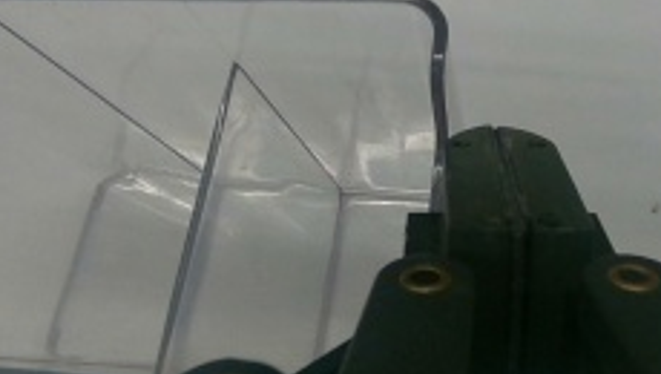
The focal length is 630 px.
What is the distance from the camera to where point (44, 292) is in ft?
0.698

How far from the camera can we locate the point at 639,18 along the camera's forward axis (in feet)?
0.614

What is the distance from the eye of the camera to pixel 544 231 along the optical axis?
0.074m

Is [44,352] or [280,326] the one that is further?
[44,352]

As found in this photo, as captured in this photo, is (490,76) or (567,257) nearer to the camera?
(567,257)

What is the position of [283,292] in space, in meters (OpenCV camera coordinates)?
(-0.013, 0.030, 0.189)

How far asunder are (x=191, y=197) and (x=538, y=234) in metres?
0.146

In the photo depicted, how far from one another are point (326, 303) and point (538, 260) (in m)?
0.115

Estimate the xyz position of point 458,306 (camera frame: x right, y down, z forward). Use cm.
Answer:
(1.4, 1.3, 6.6)

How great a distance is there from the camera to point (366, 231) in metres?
0.190

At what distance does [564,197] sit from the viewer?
0.081 meters

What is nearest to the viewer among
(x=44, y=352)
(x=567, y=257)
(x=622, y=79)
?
(x=567, y=257)

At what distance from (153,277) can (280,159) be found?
0.169ft

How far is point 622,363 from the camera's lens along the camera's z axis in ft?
0.192

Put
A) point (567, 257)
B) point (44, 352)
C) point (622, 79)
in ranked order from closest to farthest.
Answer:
point (567, 257)
point (622, 79)
point (44, 352)

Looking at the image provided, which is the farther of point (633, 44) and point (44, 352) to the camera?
point (44, 352)

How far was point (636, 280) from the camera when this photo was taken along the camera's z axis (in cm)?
6.8

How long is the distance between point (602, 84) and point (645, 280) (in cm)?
13.4

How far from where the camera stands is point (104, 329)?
0.663 ft

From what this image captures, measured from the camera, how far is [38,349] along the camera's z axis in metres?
0.209

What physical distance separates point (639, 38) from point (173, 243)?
0.523 ft

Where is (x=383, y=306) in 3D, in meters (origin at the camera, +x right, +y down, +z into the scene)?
(0.006, 0.013, 0.068)

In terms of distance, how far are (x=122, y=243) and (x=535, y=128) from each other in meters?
0.133
